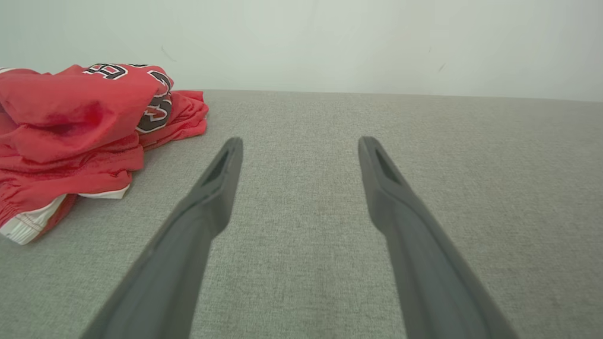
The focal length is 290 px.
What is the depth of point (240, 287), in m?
0.192
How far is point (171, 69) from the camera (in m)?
0.630
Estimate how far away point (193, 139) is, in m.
0.336
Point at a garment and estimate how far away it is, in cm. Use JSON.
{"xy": [59, 137], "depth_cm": 22.6}
